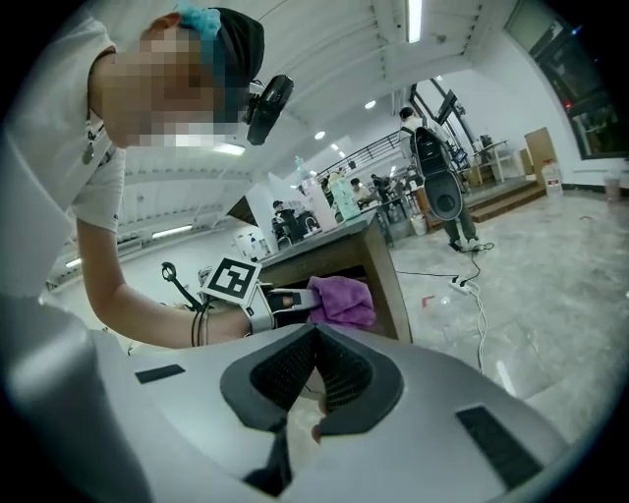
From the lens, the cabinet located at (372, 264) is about 0.2 meters away.
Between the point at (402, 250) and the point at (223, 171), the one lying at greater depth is the point at (223, 171).
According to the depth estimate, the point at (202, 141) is 1.4 meters from the camera.
